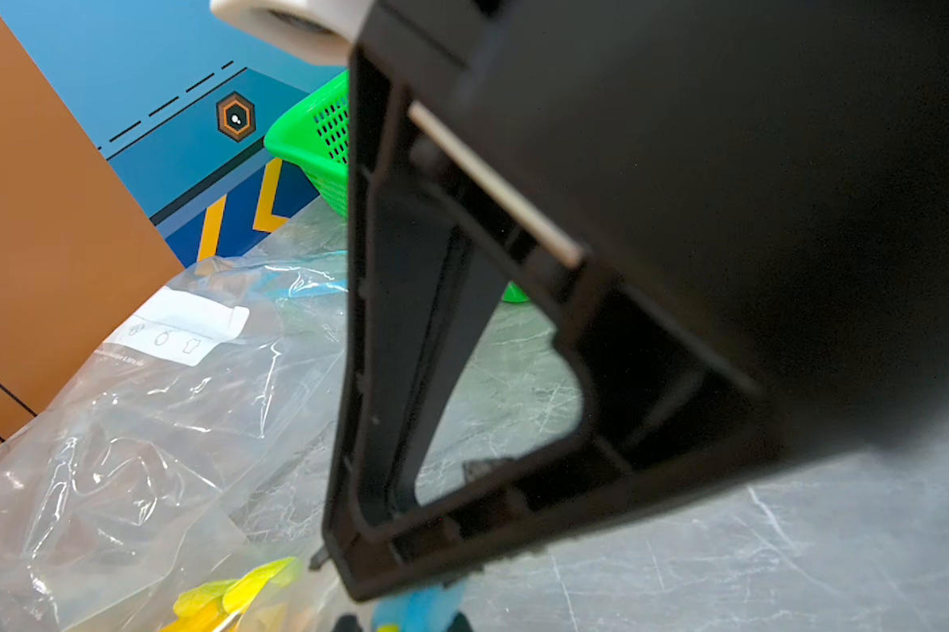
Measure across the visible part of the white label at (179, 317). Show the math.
Real span ≈ 5.1 cm
Opposite edges: (169, 360), (186, 292)
Span in pixels = √((186 - 169)² + (360 - 292)²) = 70 px
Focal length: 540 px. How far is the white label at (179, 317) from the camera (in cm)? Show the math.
Distance from the camera = focal length · real span / span in pixels = 540 · 5.1 / 70 = 39.3 cm
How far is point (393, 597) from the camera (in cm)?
8.9
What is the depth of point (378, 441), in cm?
9.2
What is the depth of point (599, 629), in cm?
22.7
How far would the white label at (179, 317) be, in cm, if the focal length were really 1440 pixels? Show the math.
Distance from the camera = focal length · real span / span in pixels = 1440 · 5.1 / 70 = 104.9 cm
